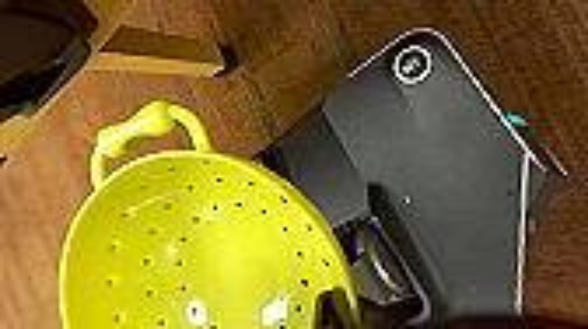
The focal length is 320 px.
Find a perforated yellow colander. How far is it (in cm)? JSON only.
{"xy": [201, 253], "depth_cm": 17.3}
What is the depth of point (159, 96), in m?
1.292
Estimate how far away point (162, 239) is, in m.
0.170
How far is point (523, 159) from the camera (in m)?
0.422
